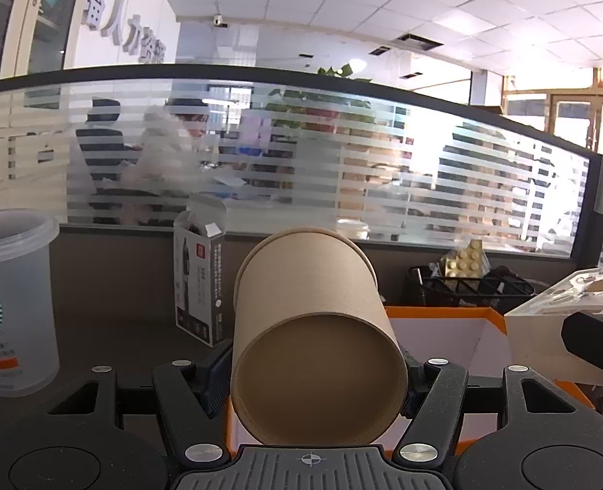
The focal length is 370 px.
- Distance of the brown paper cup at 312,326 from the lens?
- 3.7 in
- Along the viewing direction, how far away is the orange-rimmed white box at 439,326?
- 14.9 in
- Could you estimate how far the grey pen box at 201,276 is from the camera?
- 16.5 in
